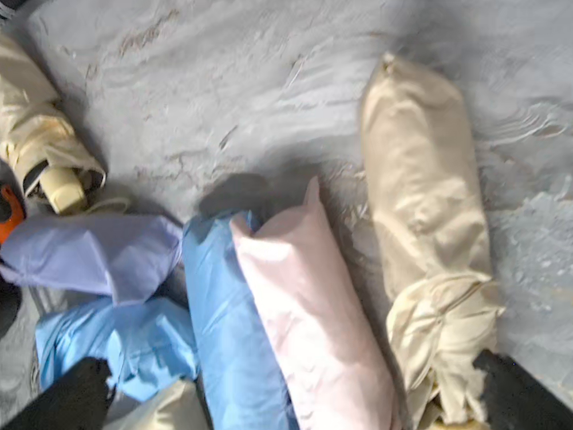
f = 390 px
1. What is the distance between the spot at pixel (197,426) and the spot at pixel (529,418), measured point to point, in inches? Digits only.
11.9
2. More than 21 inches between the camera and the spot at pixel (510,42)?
No
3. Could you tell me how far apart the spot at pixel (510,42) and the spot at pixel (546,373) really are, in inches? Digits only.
7.1
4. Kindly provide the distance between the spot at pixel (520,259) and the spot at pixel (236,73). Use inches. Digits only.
9.2
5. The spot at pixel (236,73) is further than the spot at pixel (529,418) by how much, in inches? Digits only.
8.9
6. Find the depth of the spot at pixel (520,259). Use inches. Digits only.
8.9
